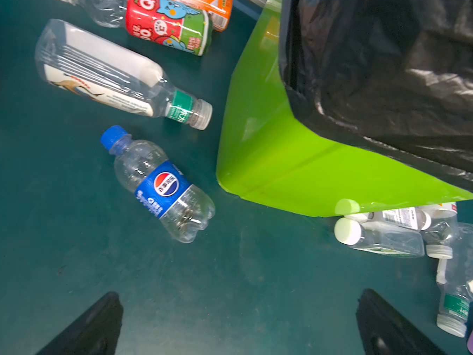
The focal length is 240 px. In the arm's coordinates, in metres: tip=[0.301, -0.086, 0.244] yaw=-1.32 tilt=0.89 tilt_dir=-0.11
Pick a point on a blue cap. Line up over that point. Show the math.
Blue cap: pixel (113, 134)
Going straight down, the gripper lands at: (161, 273)
Offset right in the image: about -0.074 m
Offset up in the image: about 0.142 m
Image right, in the arm's axes = (cos(yaw), sin(yaw)) = (cos(-1.32), sin(-1.32)) = (0.248, -0.969)
Image up, in the arm's axes = (-sin(yaw), cos(yaw)) = (0.969, 0.248)
Move = offset right * image right + offset up * image up = -0.074 * (0.248, -0.969) + 0.142 * (0.969, 0.248) = (0.119, 0.107) m
New position = tip + move = (0.301, -0.086) + (0.119, 0.107) = (0.420, 0.021) m
Distance to move = sqrt(0.119^2 + 0.107^2) = 0.160 m
Lined up to begin with (within 0.02 m)? 0.160 >= 0.02, so no
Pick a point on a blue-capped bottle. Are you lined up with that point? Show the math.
Blue-capped bottle: pixel (148, 175)
Going straight down, the gripper lands at: (161, 273)
Offset right in the image: about -0.031 m
Offset up in the image: about 0.098 m
Image right, in the arm's axes = (cos(yaw), sin(yaw)) = (cos(-1.32), sin(-1.32)) = (0.248, -0.969)
Image up, in the arm's axes = (-sin(yaw), cos(yaw)) = (0.969, 0.248)
Move = offset right * image right + offset up * image up = -0.031 * (0.248, -0.969) + 0.098 * (0.969, 0.248) = (0.087, 0.054) m
New position = tip + move = (0.301, -0.086) + (0.087, 0.054) = (0.388, -0.032) m
Distance to move = sqrt(0.087^2 + 0.054^2) = 0.102 m
Lined up (within 0.02 m)? 0.102 >= 0.02, so no
